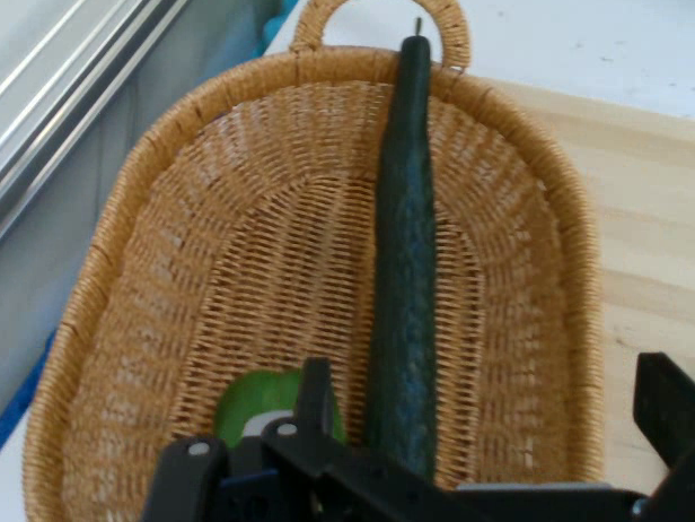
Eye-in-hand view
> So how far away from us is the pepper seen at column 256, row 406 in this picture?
Roughly 31.9 cm.
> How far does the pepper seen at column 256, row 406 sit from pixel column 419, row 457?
Approximately 8.4 cm.
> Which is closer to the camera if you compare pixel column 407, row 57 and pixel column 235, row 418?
Pixel column 235, row 418 is the nearer one.
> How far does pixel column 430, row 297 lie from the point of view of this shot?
Maybe 36.6 cm.
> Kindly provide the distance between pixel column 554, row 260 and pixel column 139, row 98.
My estimate is 51.0 cm.
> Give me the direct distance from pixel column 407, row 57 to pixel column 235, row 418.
About 22.4 cm.
